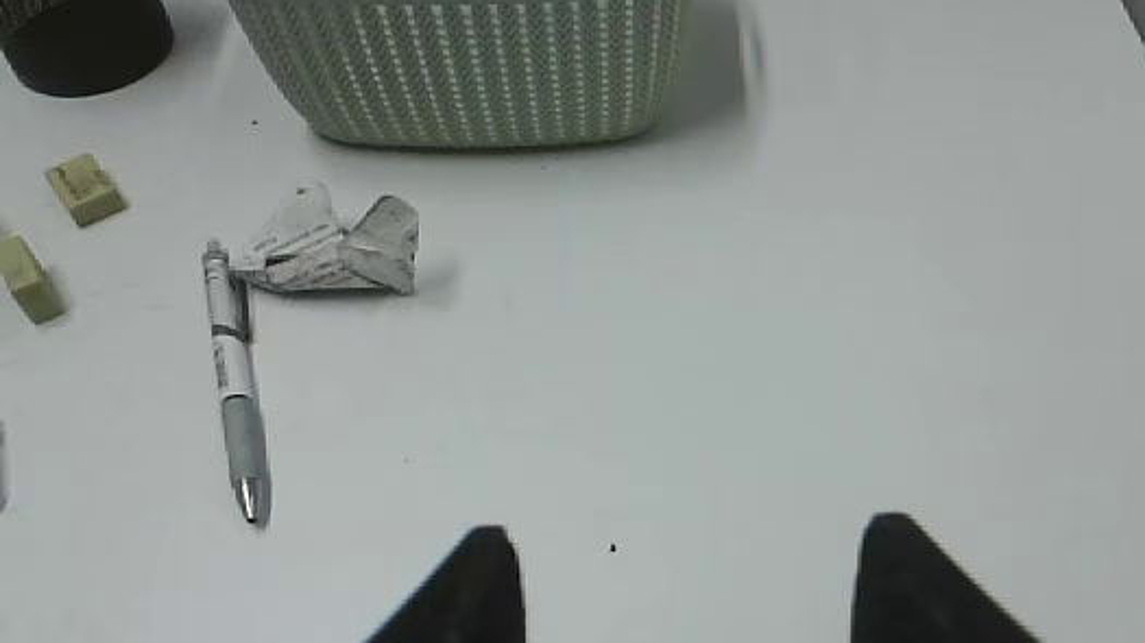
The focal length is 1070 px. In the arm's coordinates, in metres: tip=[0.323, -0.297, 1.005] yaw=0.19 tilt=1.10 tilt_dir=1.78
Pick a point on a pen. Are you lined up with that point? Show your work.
Pen: pixel (245, 437)
Spot straight below the gripper: below the picture
Offset right in the picture ≈ -0.168 m
Offset up in the picture ≈ 0.177 m
Picture right, in the arm's axes = (cos(yaw), sin(yaw)) = (cos(0.19), sin(0.19)) = (0.982, 0.189)
Picture up, in the arm's axes = (-sin(yaw), cos(yaw)) = (-0.189, 0.982)
Move = offset right * picture right + offset up * picture up = -0.168 * (0.982, 0.189) + 0.177 * (-0.189, 0.982) = (-0.198, 0.142) m
New position = tip + move = (0.323, -0.297) + (-0.198, 0.142) = (0.125, -0.155) m
Distance to move = sqrt((-0.198)^2 + 0.142^2) = 0.244 m
Lined up (within 0.02 m)? 0.244 >= 0.02, so no
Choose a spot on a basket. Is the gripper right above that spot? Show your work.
Basket: pixel (415, 18)
Spot straight below the gripper: below the picture
Offset right in the picture ≈ -0.110 m
Offset up in the picture ≈ 0.330 m
Picture right, in the arm's axes = (cos(yaw), sin(yaw)) = (cos(0.19), sin(0.19)) = (0.982, 0.189)
Picture up, in the arm's axes = (-sin(yaw), cos(yaw)) = (-0.189, 0.982)
Move = offset right * picture right + offset up * picture up = -0.110 * (0.982, 0.189) + 0.330 * (-0.189, 0.982) = (-0.170, 0.303) m
New position = tip + move = (0.323, -0.297) + (-0.170, 0.303) = (0.153, 0.006) m
Distance to move = sqrt((-0.170)^2 + 0.303^2) = 0.347 m
Lined up (within 0.02 m)? 0.347 >= 0.02, so no
